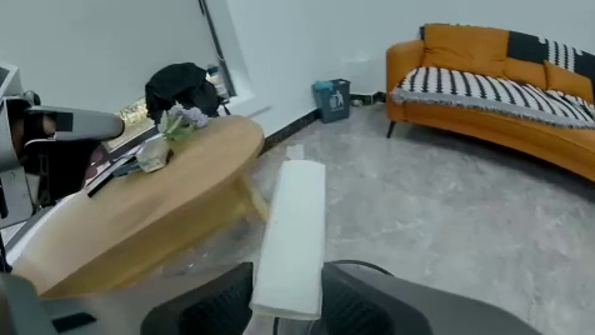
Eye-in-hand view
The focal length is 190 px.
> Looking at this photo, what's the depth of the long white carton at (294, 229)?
around 4.0 in
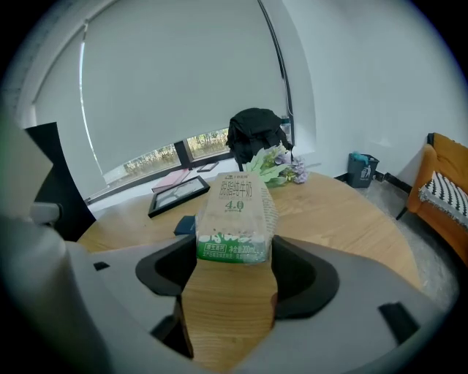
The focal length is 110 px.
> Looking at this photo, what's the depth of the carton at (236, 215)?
around 3.7 in
